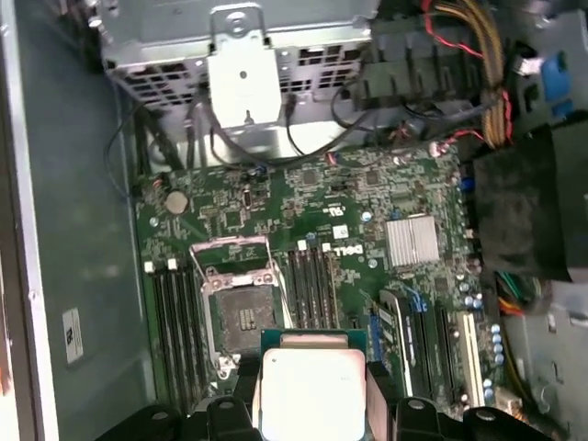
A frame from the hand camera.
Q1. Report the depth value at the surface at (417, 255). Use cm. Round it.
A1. 33 centimeters

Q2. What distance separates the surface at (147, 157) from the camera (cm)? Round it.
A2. 35 centimeters

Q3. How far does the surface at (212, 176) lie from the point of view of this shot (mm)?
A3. 337 millimeters

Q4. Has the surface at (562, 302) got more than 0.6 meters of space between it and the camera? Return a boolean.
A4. False

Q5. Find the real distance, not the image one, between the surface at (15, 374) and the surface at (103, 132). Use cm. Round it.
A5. 19 centimeters

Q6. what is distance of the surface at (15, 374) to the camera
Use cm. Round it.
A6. 18 centimeters

